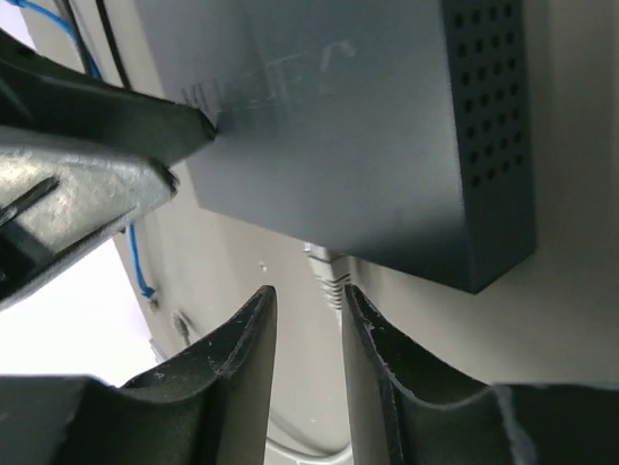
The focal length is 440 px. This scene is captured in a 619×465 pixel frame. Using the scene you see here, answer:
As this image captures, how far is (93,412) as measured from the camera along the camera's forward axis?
0.033 metres

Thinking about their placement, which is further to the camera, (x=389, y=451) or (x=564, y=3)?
(x=564, y=3)

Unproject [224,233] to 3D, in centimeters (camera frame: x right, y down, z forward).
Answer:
(-5.4, 0.1, 28.5)

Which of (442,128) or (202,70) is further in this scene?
(202,70)

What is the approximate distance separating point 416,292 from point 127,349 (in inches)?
34.34

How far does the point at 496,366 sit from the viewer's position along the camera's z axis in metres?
0.134

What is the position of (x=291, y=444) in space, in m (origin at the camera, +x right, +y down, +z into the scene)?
(-0.013, 0.163, 0.339)

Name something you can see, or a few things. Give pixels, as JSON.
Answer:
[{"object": "thin blue cable", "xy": [28, 5]}]

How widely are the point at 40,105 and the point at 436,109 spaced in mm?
158

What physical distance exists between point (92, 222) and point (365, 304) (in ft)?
0.313

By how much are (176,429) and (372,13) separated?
0.266 feet

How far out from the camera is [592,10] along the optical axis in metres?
0.082

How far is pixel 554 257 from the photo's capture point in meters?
0.106

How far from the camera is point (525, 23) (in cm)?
9.1

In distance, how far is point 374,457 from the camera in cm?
6.9

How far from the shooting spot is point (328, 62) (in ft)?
0.340

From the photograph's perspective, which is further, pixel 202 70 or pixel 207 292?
pixel 207 292

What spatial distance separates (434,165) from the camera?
0.089m
